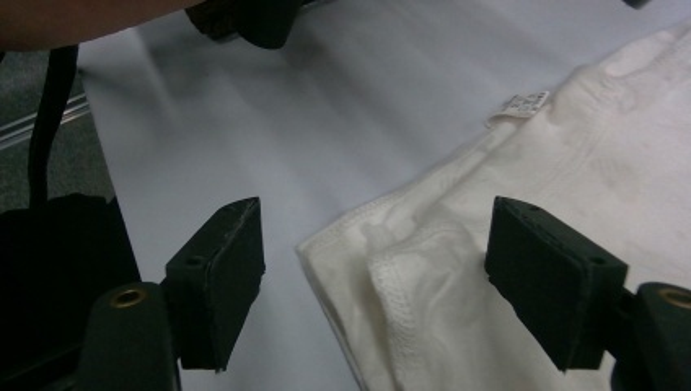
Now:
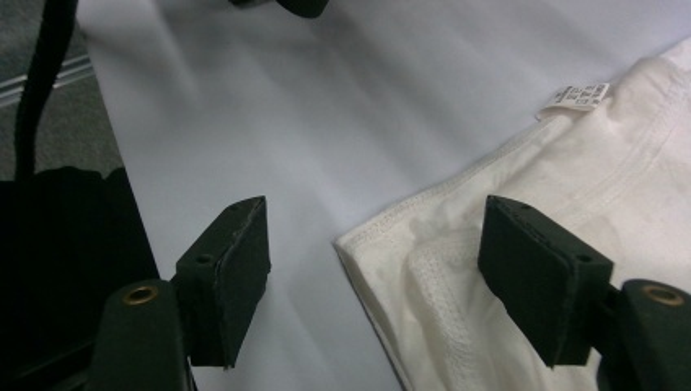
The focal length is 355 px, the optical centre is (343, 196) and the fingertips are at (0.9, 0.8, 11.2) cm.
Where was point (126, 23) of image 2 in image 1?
[119, 61]
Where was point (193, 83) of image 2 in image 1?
[175, 110]
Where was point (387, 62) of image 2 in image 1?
[353, 81]
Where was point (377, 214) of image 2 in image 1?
[333, 221]
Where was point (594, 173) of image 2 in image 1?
[532, 174]
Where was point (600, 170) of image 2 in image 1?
[538, 171]
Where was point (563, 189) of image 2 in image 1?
[502, 190]
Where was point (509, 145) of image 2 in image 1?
[458, 152]
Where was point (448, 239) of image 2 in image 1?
[397, 240]
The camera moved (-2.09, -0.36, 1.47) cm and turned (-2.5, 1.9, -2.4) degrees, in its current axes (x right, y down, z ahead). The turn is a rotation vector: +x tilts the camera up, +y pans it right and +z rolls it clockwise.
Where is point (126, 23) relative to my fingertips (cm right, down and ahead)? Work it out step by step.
Match in image 1: (119, 61)
Lens distortion: small
With the camera's turn undone = (119, 61) rotated by (2.5, -1.9, 2.4) degrees = (104, 30)
Disparity in x = 104 - 126 = -22 px
Pixels from centre = 104 - 343 = -239 px
Depth = (focal length * move right - pixels from centre * move ahead) / disparity = (355 * (-2.09) - (-239) * 1.47) / (-22) = (-741.95 - (-351.33)) / (-22) = -390.62 / (-22) = 17.8 cm
Right of the camera ~ -11.0 cm
Down from the camera ~ -8.8 cm
Offset = (right, down, depth) - fingertips = (-11.0, -8.8, 17.8) - (0.9, 0.8, 11.2) = (-11.9, -9.6, 6.6) cm
Between the fingers? no
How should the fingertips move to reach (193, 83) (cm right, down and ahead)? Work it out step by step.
Match in image 1: (175, 110)
Lens distortion: small
With the camera's turn undone = (175, 110) rotated by (2.5, -1.9, 2.4) degrees = (162, 84)
Disparity in x = 162 - 193 = -31 px
Pixels from centre = 162 - 343 = -181 px
Depth = (focal length * move right - pixels from centre * move ahead) / disparity = (355 * (-2.09) - (-181) * 1.47) / (-31) = (-741.95 - (-266.07)) / (-31) = -475.88 / (-31) = 15.4 cm
Right of the camera = (x - centre x) * depth / focal length = (193 - 343) * 15.4 / 355 = -6.5 cm
Down from the camera = (y - centre y) * depth / focal length = (83 - 196) * 15.4 / 355 = -4.9 cm
Offset = (right, down, depth) - fingertips = (-6.5, -4.9, 15.4) - (0.9, 0.8, 11.2) = (-7.4, -5.7, 4.2) cm
Between the fingers? no
